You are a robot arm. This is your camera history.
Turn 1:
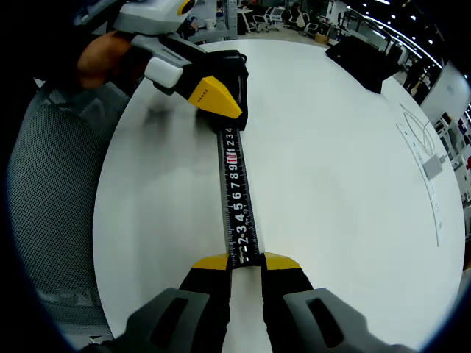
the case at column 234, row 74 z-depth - 5 inches
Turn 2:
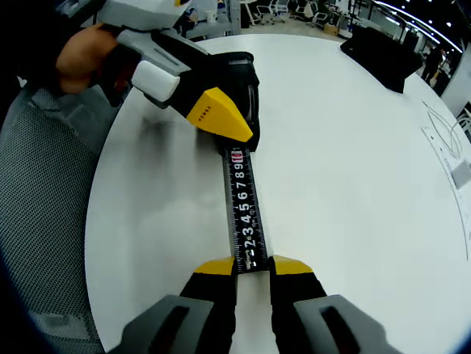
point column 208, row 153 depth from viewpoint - 7 inches
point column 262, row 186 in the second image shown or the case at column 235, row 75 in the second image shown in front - the case at column 235, row 75 in the second image shown
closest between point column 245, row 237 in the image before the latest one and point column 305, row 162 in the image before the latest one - point column 245, row 237 in the image before the latest one
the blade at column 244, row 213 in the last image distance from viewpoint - 5 inches
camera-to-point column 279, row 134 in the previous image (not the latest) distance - 7 inches
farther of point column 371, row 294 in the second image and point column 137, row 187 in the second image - point column 137, row 187 in the second image
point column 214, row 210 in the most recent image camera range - 6 inches
